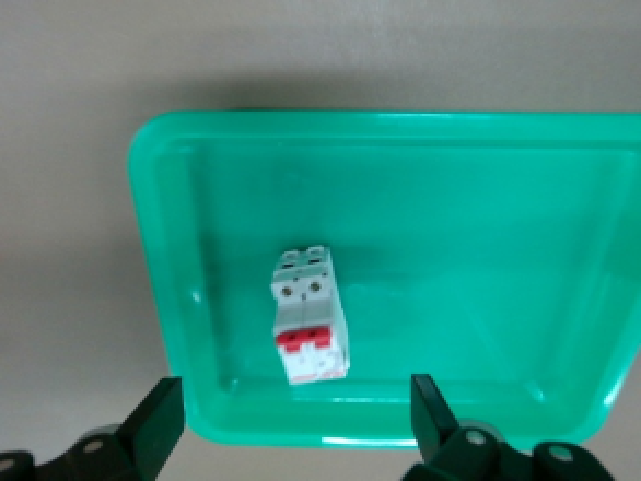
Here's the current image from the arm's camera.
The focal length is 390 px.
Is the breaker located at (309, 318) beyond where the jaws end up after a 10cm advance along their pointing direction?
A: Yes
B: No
B

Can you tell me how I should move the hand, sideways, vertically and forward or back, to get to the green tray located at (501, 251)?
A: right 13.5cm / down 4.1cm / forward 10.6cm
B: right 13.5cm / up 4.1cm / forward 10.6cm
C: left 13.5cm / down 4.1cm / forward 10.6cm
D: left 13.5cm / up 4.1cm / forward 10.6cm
B

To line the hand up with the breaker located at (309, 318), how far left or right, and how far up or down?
right 0.4cm / up 0.9cm

